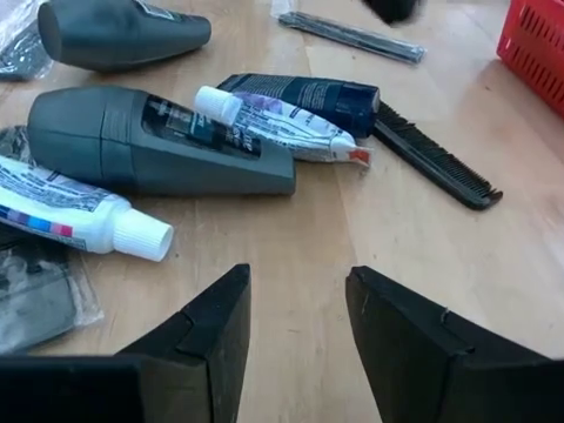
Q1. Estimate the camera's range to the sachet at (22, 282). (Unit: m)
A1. It's about 0.134 meters away.

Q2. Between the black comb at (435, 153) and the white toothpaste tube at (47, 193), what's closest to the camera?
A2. The white toothpaste tube sits closer.

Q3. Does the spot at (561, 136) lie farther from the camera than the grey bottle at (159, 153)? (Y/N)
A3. Y

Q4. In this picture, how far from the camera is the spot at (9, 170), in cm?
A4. Close to 14.4 centimeters.

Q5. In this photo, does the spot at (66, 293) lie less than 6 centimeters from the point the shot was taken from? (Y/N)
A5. N

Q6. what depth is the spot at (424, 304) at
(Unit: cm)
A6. Around 8.0 centimeters.

